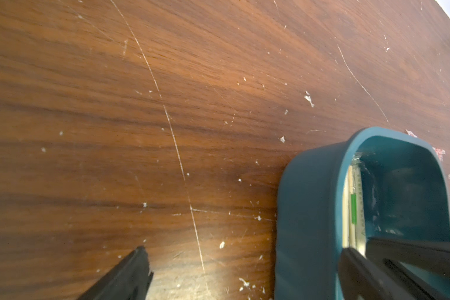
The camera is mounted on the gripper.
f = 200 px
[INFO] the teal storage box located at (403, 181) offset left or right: Right by 0.17 meters.
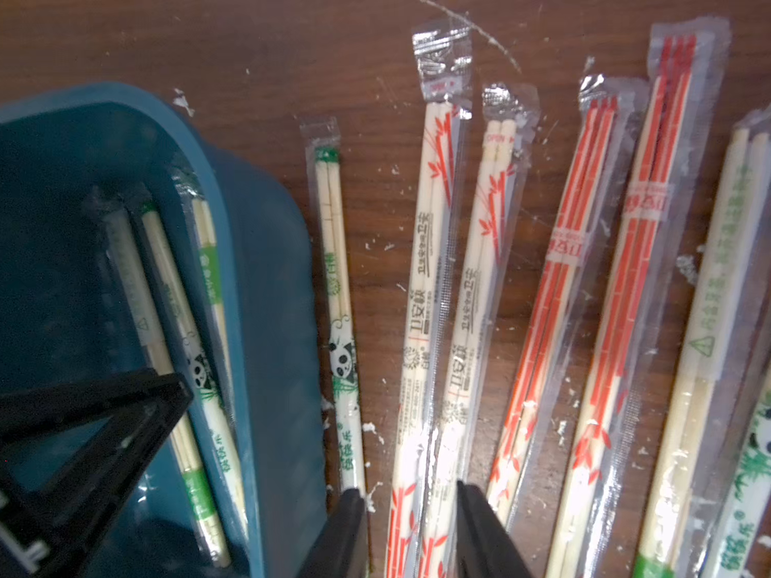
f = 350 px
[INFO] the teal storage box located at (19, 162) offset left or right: Left by 0.17 meters.
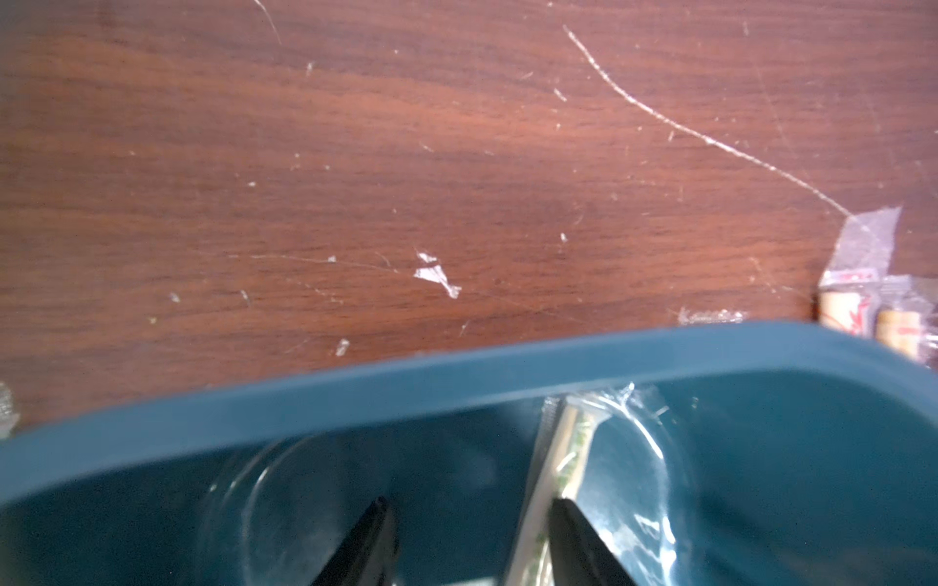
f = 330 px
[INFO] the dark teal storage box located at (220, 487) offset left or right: Left by 0.07 meters.
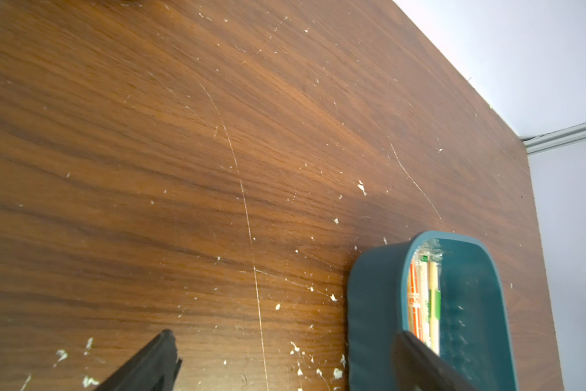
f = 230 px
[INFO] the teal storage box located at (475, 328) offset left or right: Right by 0.20 meters.
